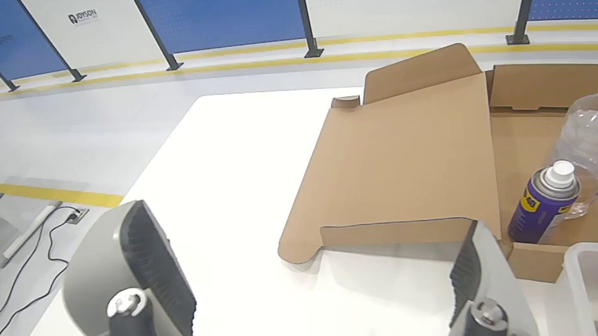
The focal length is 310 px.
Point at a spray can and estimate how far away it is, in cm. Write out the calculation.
Location: (552, 190)
Edges: (524, 190), (563, 215)
Size in the image = √((563 − 524)² + (215 − 190)²) = 46 px
Physical size ≈ 4.3 cm
Distance = focal length × physical size / size in the image = 310 × 4.3 / 46 = 29.0 cm
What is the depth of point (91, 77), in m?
3.424
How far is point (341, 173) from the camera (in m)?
0.470
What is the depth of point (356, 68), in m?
2.230
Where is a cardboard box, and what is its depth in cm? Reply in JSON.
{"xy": [442, 142], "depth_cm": 41.8}
